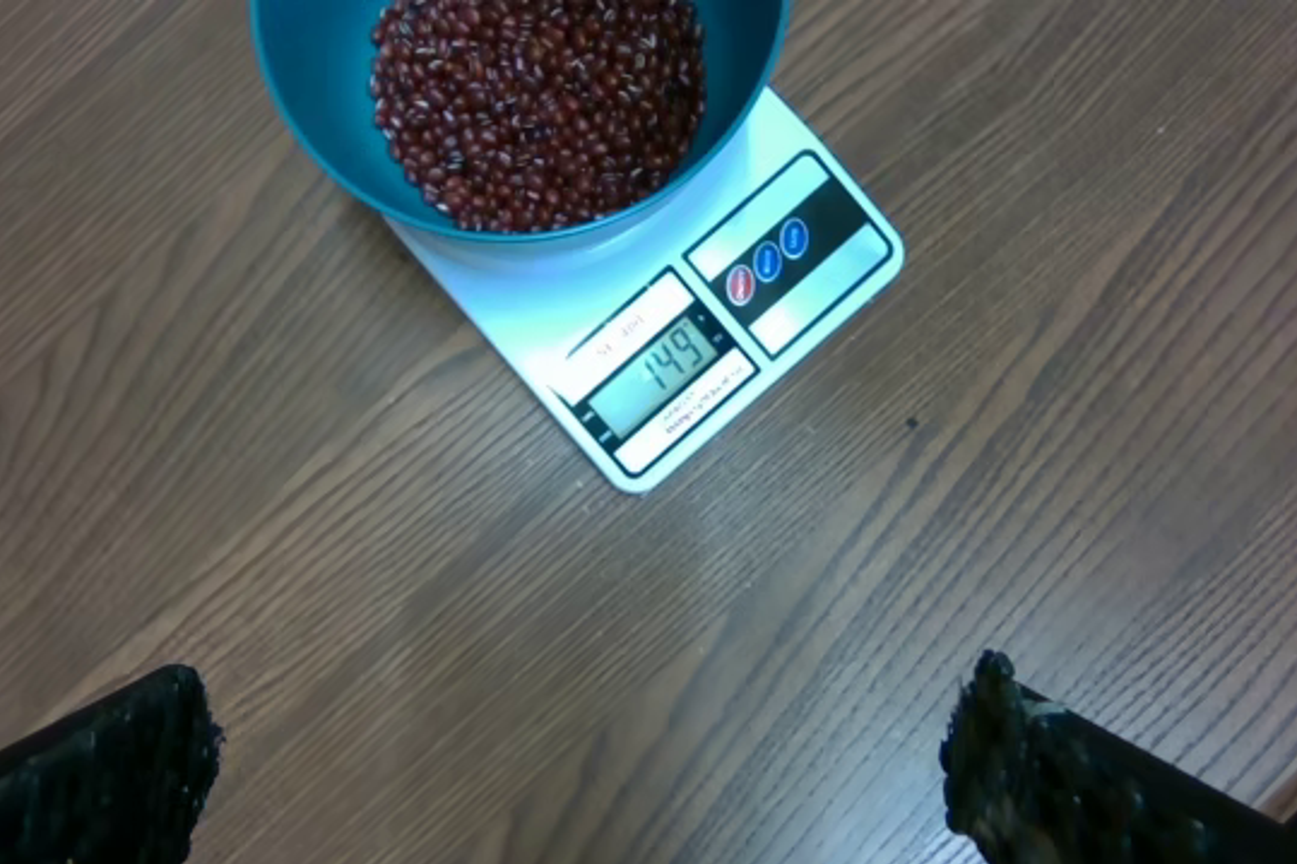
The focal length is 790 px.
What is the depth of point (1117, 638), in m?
0.31
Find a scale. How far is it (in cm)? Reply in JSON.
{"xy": [648, 316], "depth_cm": 31.2}
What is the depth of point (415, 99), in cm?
29.2
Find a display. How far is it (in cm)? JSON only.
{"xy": [674, 359], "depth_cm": 31.4}
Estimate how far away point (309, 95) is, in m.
0.26
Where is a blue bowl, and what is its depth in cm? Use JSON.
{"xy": [316, 49], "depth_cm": 26.8}
